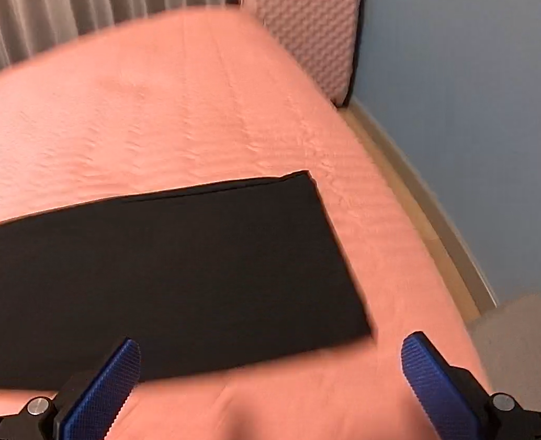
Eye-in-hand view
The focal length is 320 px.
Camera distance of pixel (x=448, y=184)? 77.9 centimetres.
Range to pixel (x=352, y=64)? 110.7 centimetres.
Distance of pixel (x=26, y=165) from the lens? 29.4 centimetres.
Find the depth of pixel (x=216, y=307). 18.5 centimetres.
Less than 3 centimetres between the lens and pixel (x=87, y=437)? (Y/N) N.
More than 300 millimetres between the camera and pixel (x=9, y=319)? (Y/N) N.
